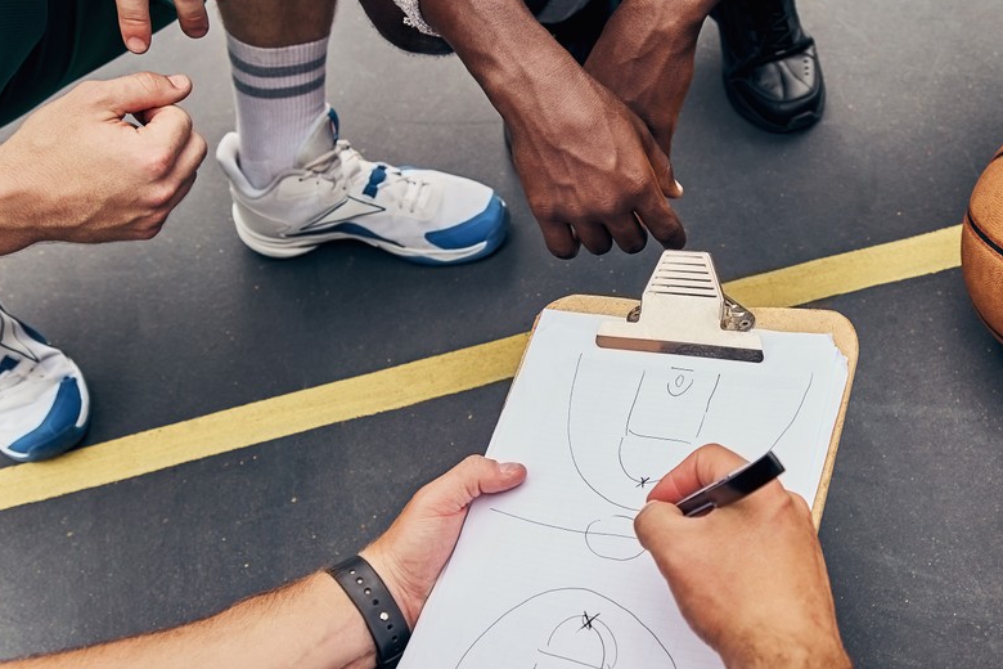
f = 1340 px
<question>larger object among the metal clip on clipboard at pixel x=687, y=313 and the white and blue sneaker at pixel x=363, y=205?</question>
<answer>The white and blue sneaker.</answer>
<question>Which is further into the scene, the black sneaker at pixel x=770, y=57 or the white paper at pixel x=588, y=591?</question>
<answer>The black sneaker.</answer>
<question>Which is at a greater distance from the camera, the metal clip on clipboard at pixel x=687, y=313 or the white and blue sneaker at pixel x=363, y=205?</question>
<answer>The white and blue sneaker.</answer>
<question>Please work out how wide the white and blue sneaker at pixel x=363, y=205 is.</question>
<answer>~12.6 centimetres.</answer>
